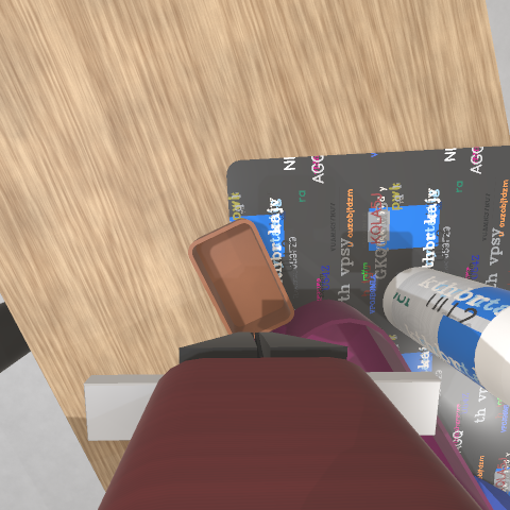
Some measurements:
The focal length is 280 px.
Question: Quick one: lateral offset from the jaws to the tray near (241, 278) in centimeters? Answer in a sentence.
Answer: That's 0.4 centimeters to the left.

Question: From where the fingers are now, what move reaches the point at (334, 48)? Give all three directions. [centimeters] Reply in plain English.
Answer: 7.7 centimeters to the right, 21.0 centimeters up and 12.3 centimeters forward to reach the point at (334, 48).

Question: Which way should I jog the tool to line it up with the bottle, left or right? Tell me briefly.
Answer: The bottle? right.

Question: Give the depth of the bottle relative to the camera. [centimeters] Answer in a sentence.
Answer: The bottle sits about 16.4 centimeters away.

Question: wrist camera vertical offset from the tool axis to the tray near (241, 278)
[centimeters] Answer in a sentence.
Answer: Go 0.6 centimeters up.

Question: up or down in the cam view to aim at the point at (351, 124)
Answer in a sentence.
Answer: That's a move up.

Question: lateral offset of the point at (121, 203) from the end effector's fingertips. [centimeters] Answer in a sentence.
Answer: It comes to 11.3 centimeters to the left.

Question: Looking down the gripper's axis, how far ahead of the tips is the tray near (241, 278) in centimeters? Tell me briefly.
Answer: Roughly 12.1 centimeters.

